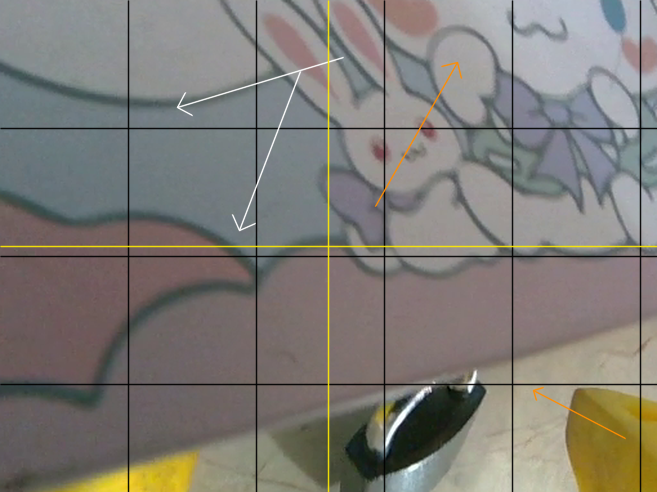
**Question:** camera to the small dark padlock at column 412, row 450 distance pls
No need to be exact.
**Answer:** Roughly 0.10 m.

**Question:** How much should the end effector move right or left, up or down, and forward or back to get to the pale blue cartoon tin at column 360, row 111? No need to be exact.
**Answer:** 0.00 m to the left, 0.06 m up and 0.02 m back.

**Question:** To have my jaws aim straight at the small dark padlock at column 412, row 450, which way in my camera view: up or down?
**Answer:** Down.

